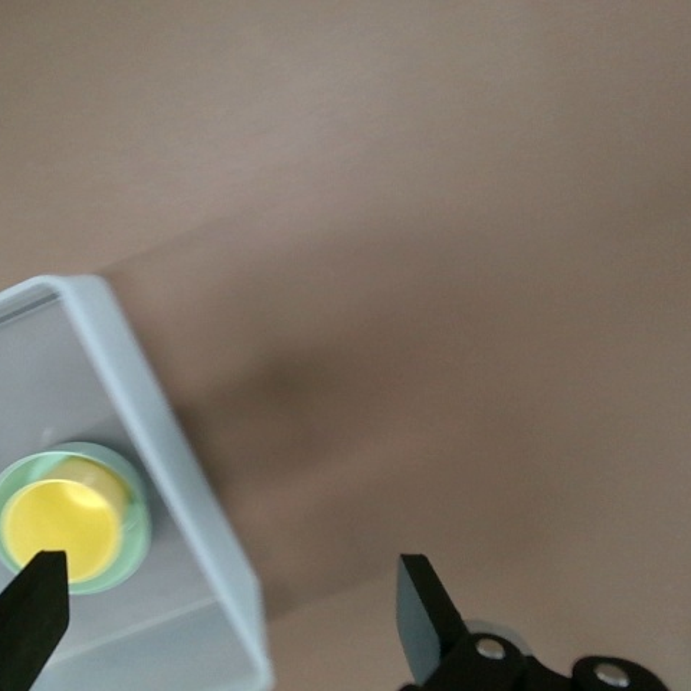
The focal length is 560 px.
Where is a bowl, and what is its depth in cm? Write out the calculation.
Pixel: (138, 516)
Edges: (45, 452), (94, 593)
Apparent size = √((94 - 45)² + (593 - 452)²) = 149 px
True size ≈ 11.0 cm
Depth = focal length · true size / apparent size = 560 · 11.0 / 149 = 41.3 cm
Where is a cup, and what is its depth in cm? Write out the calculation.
Pixel: (62, 527)
Edges: (46, 453), (93, 592)
Apparent size = √((93 - 46)² + (592 - 453)²) = 147 px
True size ≈ 10.8 cm
Depth = focal length · true size / apparent size = 560 · 10.8 / 147 = 41.1 cm
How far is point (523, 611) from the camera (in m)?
0.50
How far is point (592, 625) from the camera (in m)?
0.51
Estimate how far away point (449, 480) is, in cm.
46.5
